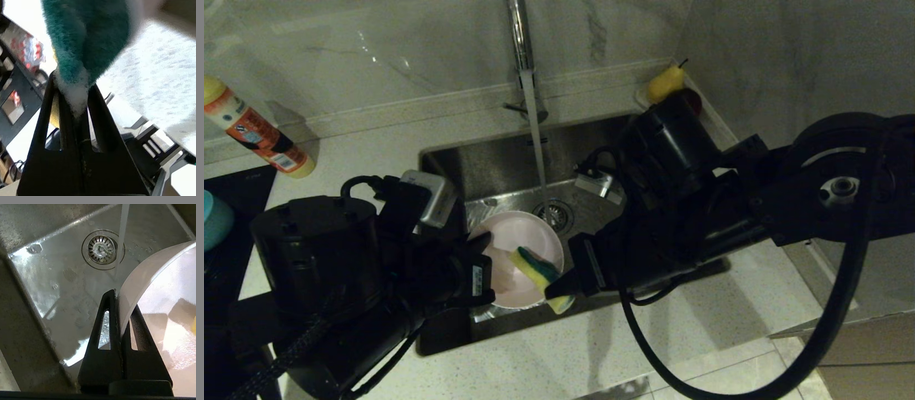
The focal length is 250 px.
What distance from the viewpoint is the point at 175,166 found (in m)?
1.117

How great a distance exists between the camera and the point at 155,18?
0.216 m

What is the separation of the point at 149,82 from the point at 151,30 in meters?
0.051

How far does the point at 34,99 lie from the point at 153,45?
300mm

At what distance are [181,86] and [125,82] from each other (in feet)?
0.190

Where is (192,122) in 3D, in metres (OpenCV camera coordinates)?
(0.080, 0.021, 0.235)

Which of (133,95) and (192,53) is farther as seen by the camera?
(133,95)

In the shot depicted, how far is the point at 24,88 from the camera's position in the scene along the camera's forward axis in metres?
0.483

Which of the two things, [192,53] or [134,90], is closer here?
[192,53]

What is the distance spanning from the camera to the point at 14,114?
19.70 inches

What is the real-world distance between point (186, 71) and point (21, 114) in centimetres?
35.4

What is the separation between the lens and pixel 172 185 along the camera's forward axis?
114.4cm

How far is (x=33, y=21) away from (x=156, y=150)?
70.2 centimetres

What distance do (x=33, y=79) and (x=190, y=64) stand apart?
335 mm

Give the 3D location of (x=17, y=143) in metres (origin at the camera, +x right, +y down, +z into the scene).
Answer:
(-0.163, 0.092, 0.485)

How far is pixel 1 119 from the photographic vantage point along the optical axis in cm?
51.5

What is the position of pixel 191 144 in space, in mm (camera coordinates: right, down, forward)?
(82, 41, 246)

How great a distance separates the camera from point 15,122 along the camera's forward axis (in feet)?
1.623

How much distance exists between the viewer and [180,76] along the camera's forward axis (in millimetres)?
224

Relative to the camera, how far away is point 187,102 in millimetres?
230
